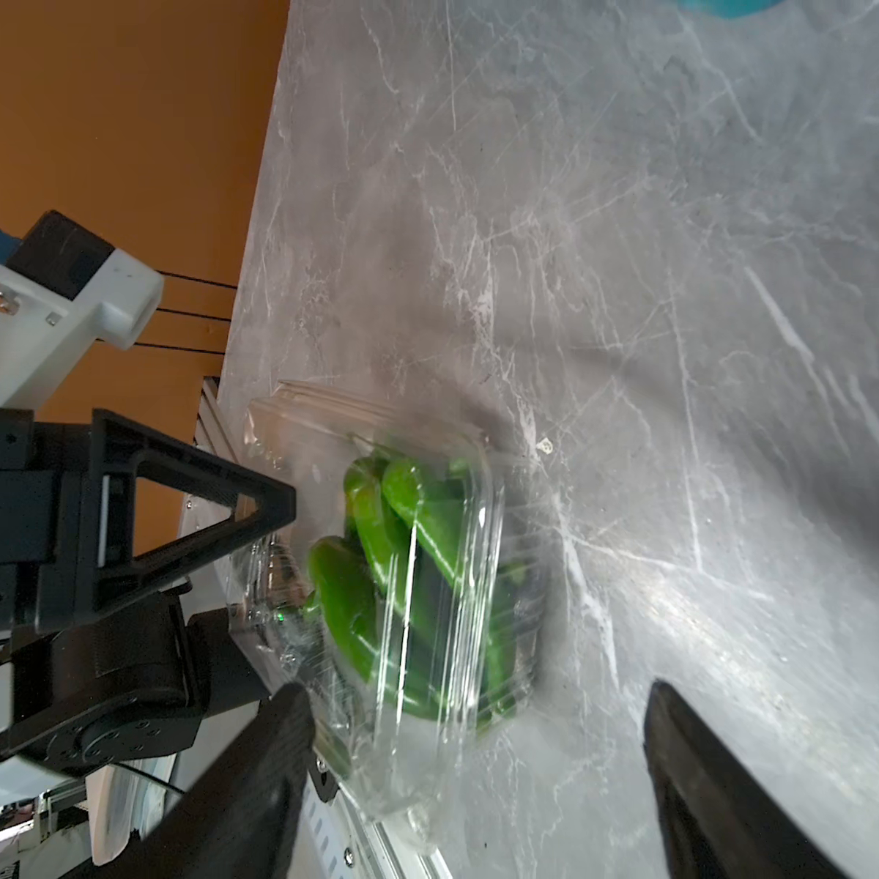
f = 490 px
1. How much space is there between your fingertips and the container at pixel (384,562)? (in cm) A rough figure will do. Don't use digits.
Eleven centimetres
